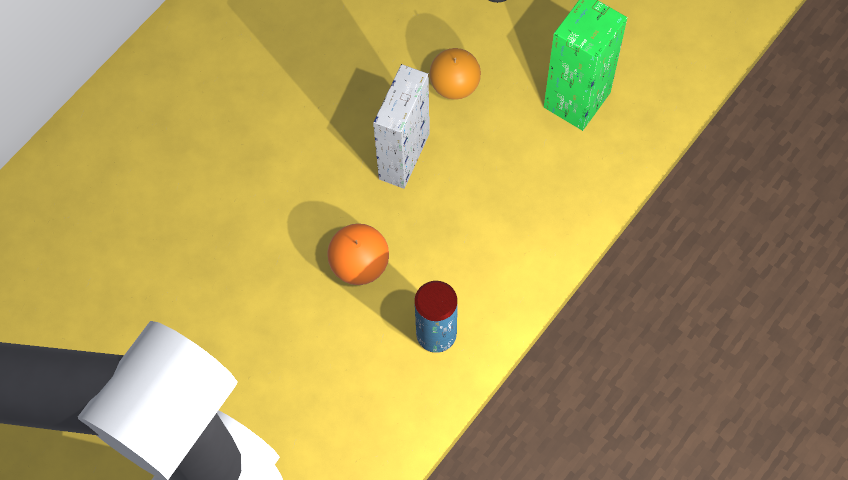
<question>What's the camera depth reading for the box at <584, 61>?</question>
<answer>About 186 cm</answer>
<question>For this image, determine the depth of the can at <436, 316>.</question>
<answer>About 178 cm</answer>
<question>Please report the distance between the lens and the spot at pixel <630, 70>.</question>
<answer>About 206 cm</answer>
